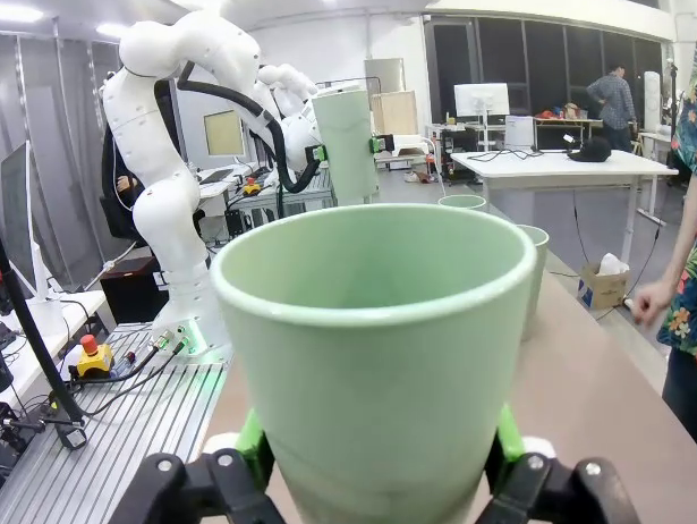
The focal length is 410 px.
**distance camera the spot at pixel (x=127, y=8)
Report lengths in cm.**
310.9 centimetres

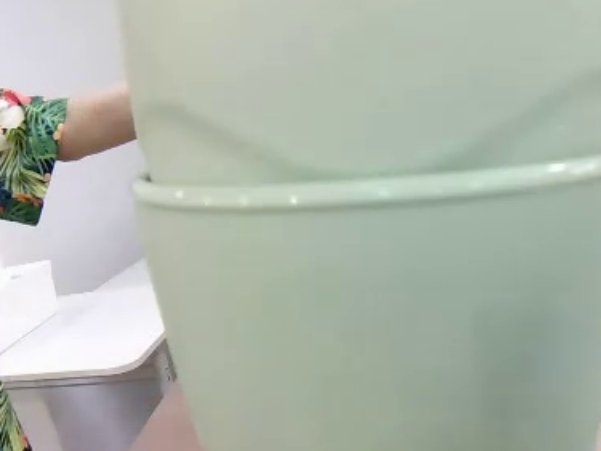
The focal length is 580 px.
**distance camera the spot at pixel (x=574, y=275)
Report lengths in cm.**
6.4 centimetres

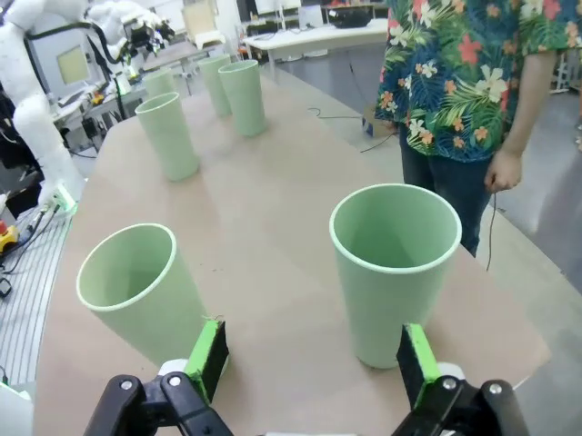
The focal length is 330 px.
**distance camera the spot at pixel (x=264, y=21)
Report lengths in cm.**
473.2 centimetres

